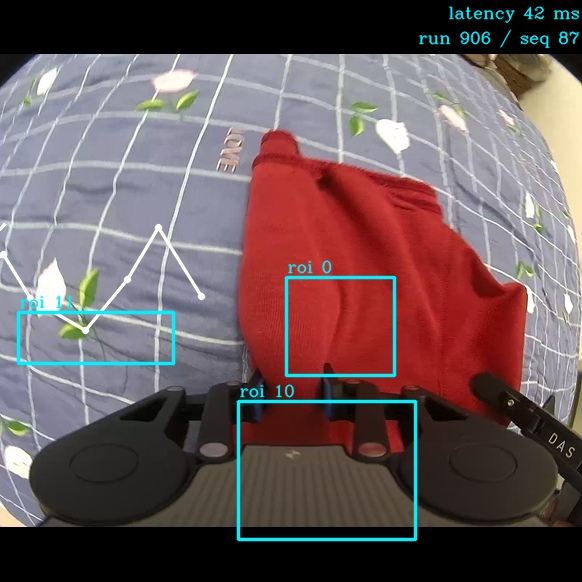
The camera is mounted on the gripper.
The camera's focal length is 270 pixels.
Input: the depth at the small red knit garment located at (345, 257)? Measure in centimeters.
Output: 18 cm
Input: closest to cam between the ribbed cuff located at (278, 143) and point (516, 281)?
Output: the ribbed cuff located at (278, 143)
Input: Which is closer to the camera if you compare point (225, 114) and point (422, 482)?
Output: point (422, 482)
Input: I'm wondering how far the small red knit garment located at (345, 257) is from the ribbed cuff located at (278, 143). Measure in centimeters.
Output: 10 cm
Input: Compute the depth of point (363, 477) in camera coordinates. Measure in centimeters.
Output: 5 cm
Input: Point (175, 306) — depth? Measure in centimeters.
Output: 19 cm
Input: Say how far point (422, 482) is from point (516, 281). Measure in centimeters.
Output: 37 cm
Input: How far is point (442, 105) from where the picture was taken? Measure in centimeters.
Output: 28 cm
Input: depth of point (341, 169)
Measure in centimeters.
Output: 18 cm
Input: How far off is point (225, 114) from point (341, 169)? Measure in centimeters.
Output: 14 cm
